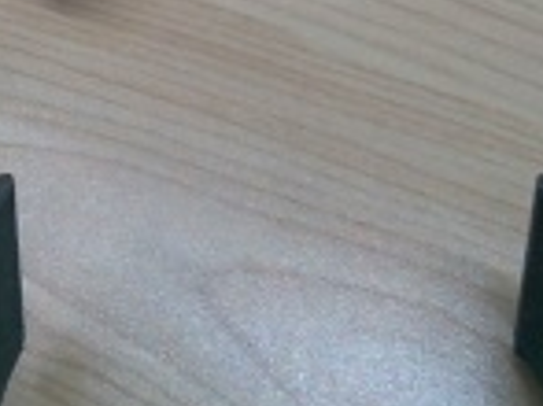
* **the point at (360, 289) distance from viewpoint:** 11 centimetres
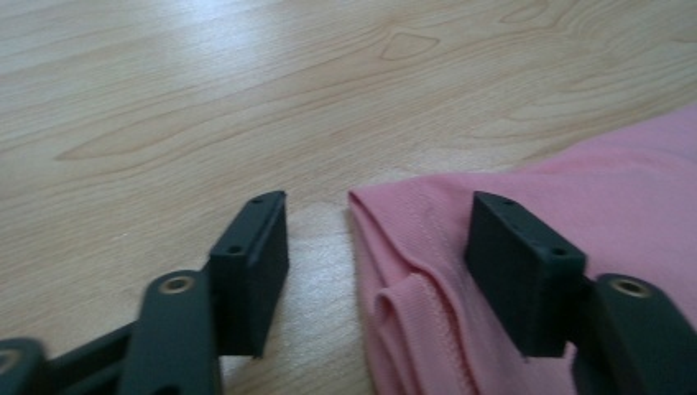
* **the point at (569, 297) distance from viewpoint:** 7 centimetres
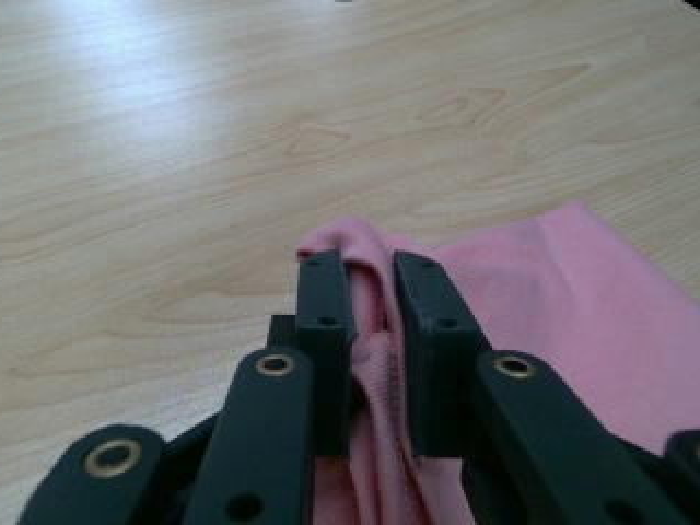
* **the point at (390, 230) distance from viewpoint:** 19 centimetres
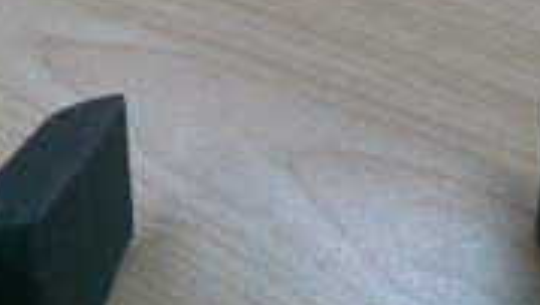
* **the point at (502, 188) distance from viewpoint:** 11 centimetres
